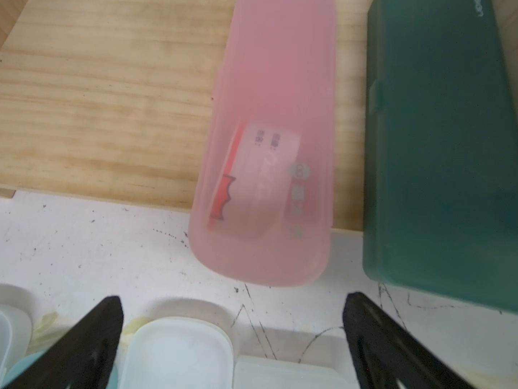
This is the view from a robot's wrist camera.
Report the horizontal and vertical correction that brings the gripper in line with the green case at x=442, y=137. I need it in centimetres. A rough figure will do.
Right 11 centimetres, then up 4 centimetres.
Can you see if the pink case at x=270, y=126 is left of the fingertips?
Nope.
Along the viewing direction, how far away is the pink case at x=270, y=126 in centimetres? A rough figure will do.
14 centimetres.
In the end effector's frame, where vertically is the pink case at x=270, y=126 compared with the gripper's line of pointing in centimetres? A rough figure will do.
Up 4 centimetres.
